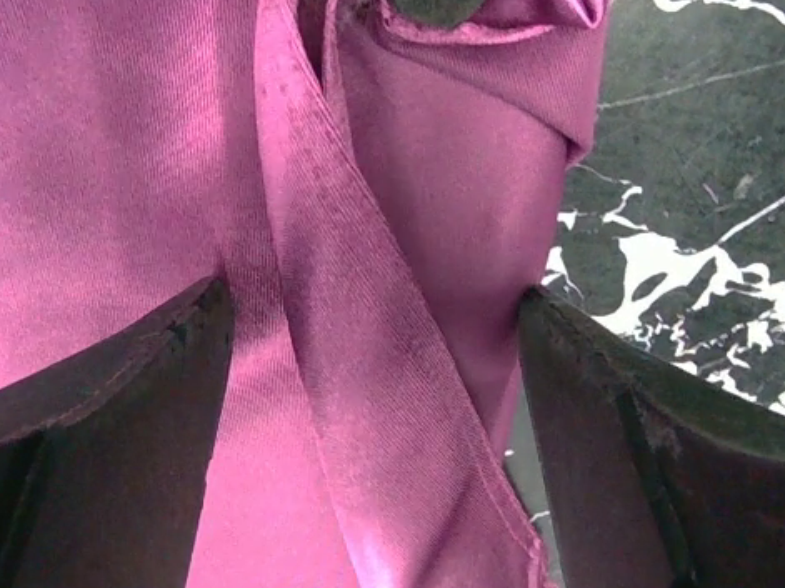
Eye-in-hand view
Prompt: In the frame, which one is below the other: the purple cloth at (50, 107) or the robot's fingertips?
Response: The robot's fingertips

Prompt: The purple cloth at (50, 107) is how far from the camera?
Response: 5.1 inches

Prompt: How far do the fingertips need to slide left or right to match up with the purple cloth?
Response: Left by 2.3 inches

